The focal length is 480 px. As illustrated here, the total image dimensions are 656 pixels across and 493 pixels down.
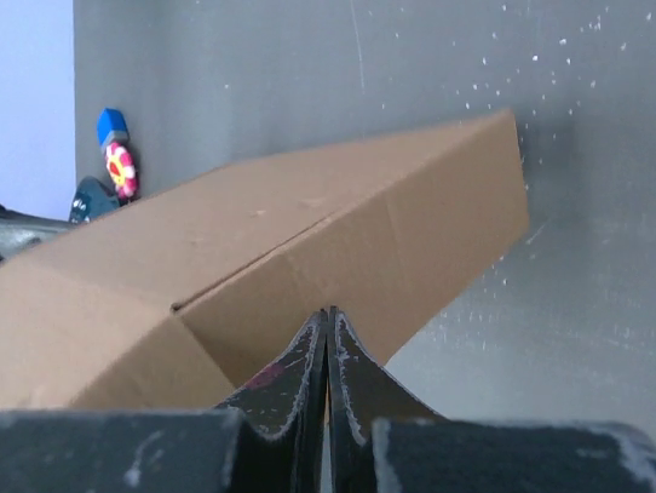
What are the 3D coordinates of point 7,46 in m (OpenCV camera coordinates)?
(-0.464, -0.289, 0.695)

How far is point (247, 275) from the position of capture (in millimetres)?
141

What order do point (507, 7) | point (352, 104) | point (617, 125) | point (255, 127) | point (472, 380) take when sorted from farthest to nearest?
point (255, 127)
point (352, 104)
point (472, 380)
point (507, 7)
point (617, 125)

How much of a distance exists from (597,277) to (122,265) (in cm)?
23.3

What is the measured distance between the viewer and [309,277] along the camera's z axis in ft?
0.512

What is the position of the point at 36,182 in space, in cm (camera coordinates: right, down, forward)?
(-45.1, -9.9, 74.1)

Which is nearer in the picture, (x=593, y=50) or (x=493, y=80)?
(x=593, y=50)

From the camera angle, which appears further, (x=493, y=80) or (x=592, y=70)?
(x=493, y=80)

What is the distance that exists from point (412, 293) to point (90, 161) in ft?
2.171

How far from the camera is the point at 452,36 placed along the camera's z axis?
0.298 m

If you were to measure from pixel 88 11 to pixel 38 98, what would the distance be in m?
0.157

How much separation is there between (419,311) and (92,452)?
0.178 m

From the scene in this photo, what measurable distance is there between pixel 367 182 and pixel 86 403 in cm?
12.6

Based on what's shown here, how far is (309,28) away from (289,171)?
16.7 centimetres

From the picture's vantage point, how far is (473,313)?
298mm

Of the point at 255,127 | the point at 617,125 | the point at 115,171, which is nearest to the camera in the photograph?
the point at 617,125

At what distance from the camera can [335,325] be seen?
12.8 centimetres

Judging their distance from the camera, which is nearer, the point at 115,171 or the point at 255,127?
the point at 255,127

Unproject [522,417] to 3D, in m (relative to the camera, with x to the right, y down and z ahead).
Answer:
(0.117, 0.103, 0.280)

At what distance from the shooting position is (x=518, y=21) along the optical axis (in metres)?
0.269

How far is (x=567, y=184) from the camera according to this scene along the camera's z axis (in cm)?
25.6

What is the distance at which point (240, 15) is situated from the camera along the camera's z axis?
0.443m

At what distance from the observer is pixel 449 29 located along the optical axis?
299mm
